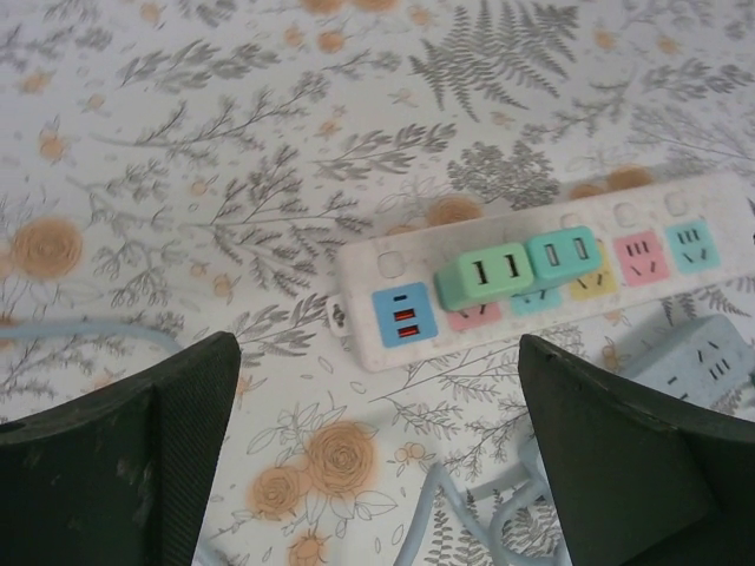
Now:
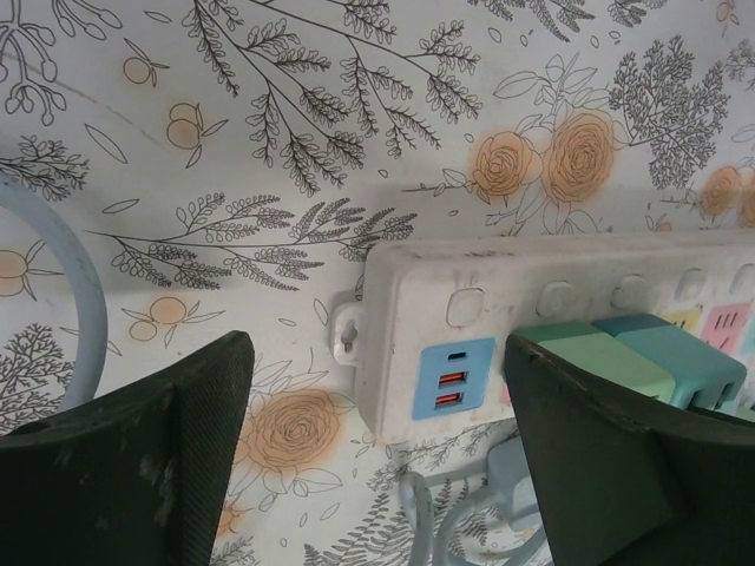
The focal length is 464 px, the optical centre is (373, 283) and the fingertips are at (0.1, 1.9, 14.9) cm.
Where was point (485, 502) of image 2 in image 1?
[527, 494]
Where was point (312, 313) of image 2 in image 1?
[319, 366]
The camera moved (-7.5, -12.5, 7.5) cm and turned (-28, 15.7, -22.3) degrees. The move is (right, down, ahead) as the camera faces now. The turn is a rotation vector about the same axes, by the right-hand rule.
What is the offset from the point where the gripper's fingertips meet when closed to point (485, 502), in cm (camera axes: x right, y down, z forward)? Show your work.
Match in image 1: (527, 494)
Lens distortion: small
With the camera's turn undone = (527, 494) rotated by (28, -15.7, 22.3) degrees = (349, 269)
Disparity in y = 269 - 502 = -233 px
Pixels from centre = 269 - 283 = -14 px
Depth = (focal length × move down - pixels from centre × move ahead) / disparity = (464 × (-12.5) - (-14) × 7.5) / (-233) = (-5800 - (-105)) / (-233) = -5695 / (-233) = 24.4 cm
Right of the camera ≈ 6.0 cm
Down from the camera ≈ 11.7 cm
From the fingertips = (right, down, depth) - fingertips = (6.0, 11.7, 24.4) - (0.1, 1.9, 14.9) = (5.9, 9.8, 9.5) cm
Between the fingers? no
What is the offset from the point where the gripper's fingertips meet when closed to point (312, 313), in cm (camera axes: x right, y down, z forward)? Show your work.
Match in image 1: (319, 366)
Lens distortion: small
With the camera's turn undone = (319, 366) rotated by (28, -15.7, 22.3) degrees = (193, 76)
Disparity in y = 76 - 313 = -237 px
Pixels from centre = 76 - 283 = -207 px
Depth = (focal length × move down - pixels from centre × move ahead) / disparity = (464 × (-12.5) - (-207) × 7.5) / (-237) = (-5800 - (-1552.5)) / (-237) = -4247.5 / (-237) = 17.9 cm
Right of the camera = (x - centre x) × depth / focal length = (312 - 373) × 17.9 / 464 = -2.4 cm
Down from the camera = (y - centre y) × depth / focal length = (313 - 283) × 17.9 / 464 = 1.2 cm
From the fingertips = (right, down, depth) - fingertips = (-2.4, 1.2, 17.9) - (0.1, 1.9, 14.9) = (-2.5, -0.7, 3.0) cm
Between the fingers? no
